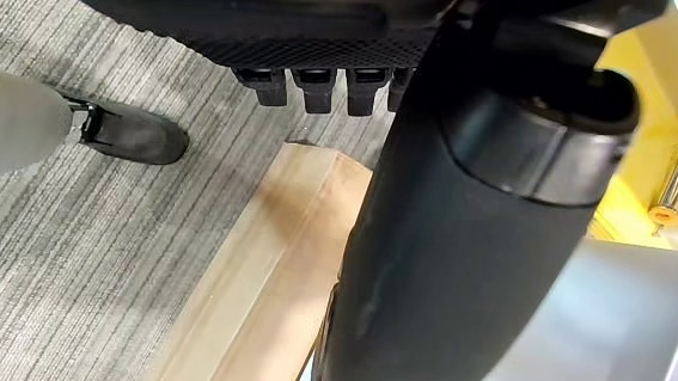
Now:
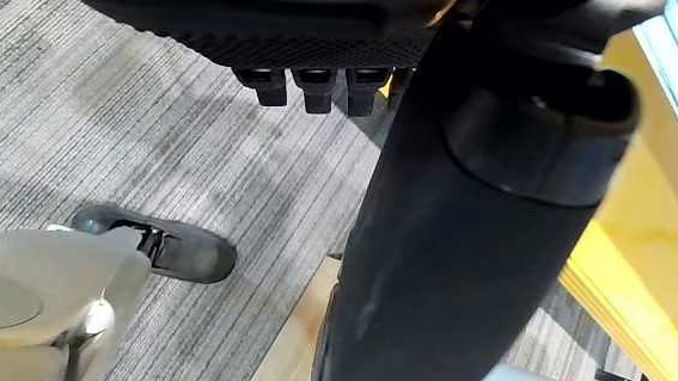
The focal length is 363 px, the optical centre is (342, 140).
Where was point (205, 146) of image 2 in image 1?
hidden
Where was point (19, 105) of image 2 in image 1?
out of view
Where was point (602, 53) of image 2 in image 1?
on the gripper
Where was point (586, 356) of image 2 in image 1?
hidden
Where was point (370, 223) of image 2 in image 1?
on the gripper
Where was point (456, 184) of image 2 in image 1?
on the gripper
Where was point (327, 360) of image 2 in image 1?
on the gripper
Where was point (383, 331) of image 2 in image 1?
on the gripper
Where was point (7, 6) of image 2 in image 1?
out of view
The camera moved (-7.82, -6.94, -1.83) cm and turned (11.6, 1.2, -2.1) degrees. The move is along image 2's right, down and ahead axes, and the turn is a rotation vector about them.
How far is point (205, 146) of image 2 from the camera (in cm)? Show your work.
Same point in image 1: hidden, so can't triangulate
Depth ≈ 51.7 cm
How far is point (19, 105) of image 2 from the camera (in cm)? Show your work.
Same point in image 1: out of view, so can't triangulate
Depth ≈ 44.6 cm
